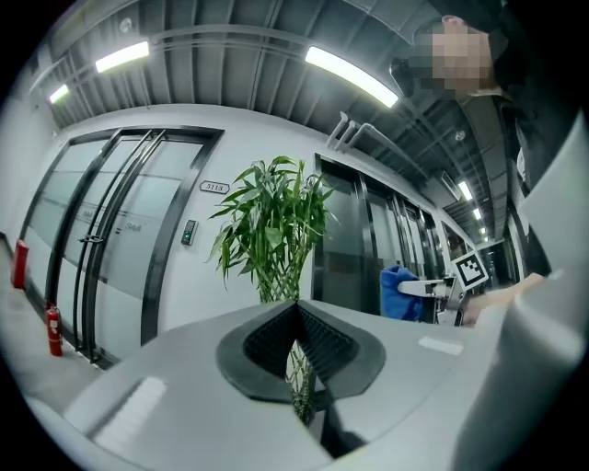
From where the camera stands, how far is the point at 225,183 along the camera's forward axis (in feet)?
3.651

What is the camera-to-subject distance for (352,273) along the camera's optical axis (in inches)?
50.60

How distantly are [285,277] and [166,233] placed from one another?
98.1 cm

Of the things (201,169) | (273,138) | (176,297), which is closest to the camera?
(176,297)

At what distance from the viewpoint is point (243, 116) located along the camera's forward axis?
1507 millimetres

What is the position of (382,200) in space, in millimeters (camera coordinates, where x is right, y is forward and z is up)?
(1337, 1870, 495)

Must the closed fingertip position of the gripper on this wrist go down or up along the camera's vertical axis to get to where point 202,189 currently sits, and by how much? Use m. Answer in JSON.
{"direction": "up", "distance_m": 0.427}

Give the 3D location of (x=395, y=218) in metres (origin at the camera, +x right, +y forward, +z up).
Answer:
(1.532, 1.828, 0.215)

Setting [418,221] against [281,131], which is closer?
[281,131]

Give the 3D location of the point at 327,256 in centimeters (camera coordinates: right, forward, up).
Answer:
(30.7, 125.6, -21.9)

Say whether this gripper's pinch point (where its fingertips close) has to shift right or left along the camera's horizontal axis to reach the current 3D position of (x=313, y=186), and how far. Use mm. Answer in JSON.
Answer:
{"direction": "right", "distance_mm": 101}

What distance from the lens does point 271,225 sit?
58.5 cm

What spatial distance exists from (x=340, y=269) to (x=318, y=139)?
178.3 centimetres

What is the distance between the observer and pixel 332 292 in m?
1.153

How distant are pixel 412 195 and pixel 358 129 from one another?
1786mm

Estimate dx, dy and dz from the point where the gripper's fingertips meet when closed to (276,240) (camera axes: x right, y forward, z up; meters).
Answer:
(-0.063, 0.325, 0.028)

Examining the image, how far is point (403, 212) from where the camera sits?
1.874 meters

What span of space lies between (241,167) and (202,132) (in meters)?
0.744

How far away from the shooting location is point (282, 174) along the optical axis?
62.8 centimetres

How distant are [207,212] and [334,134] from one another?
177.8cm

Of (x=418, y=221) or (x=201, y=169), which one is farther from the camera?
(x=418, y=221)

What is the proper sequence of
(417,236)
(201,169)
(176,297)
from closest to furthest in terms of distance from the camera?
(176,297), (201,169), (417,236)

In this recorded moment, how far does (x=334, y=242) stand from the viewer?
1.336 m

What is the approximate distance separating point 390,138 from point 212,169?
260.3 cm

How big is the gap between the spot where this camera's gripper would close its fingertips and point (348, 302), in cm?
132.3

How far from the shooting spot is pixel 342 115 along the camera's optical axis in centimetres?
140.0

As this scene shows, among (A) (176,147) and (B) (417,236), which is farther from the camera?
(B) (417,236)
